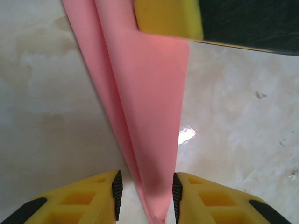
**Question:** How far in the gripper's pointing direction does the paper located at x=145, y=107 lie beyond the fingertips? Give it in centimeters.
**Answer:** 2.8 cm

